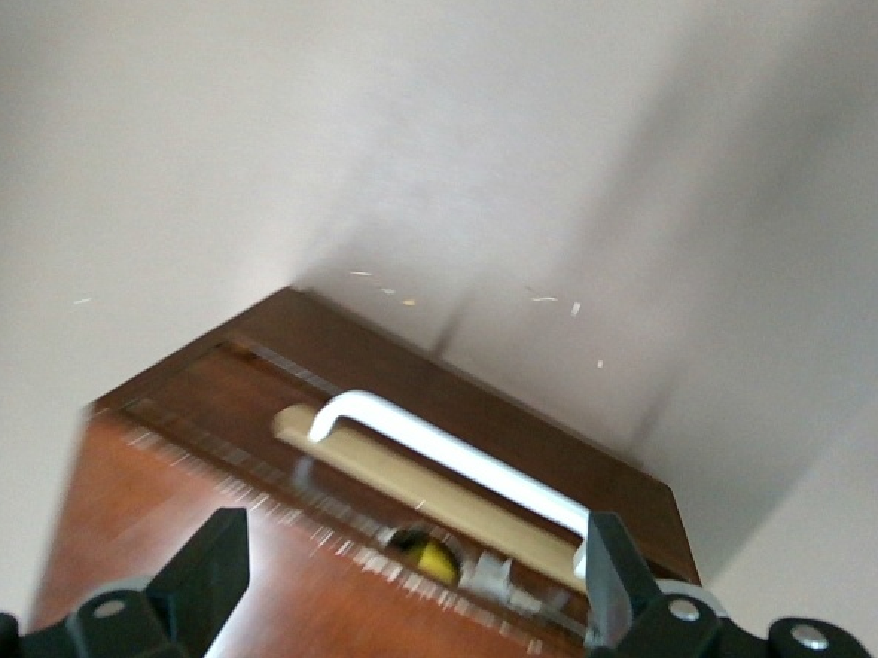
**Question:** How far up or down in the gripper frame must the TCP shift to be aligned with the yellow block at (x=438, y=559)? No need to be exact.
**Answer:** The TCP, moving up or down in the gripper's own frame to center on the yellow block at (x=438, y=559), needs to go 7 cm down.

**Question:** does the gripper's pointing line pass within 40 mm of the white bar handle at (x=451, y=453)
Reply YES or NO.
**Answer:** YES

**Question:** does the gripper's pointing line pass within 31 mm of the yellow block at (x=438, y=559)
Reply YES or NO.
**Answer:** NO

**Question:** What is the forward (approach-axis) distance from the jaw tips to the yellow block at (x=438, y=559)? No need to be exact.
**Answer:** The fingertips would draw level with the yellow block at (x=438, y=559) after a forward move of 10 cm.

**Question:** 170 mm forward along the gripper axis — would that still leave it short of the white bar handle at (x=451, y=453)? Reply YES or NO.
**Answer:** NO

